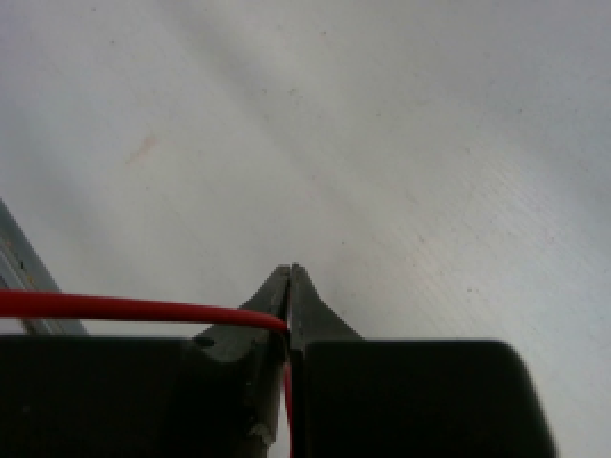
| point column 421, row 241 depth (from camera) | 217 mm |
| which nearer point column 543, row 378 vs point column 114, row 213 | point column 543, row 378 |
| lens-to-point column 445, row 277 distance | 212 mm |
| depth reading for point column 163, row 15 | 267 mm |
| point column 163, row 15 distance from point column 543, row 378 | 336 mm |
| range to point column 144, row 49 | 265 mm |
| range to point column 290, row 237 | 229 mm |
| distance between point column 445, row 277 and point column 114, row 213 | 215 mm |
